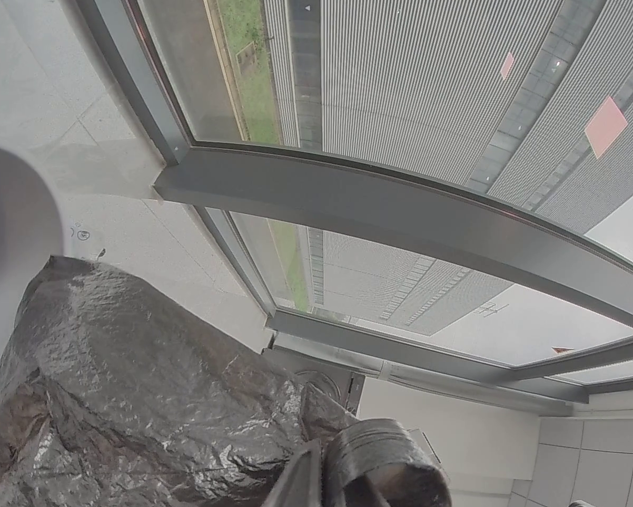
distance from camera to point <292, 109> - 55 centimeters
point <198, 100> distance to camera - 57 centimeters
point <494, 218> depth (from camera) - 56 centimeters
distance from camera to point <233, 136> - 65 centimeters
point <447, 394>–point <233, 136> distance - 236 centimeters
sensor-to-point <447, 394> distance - 197 centimeters
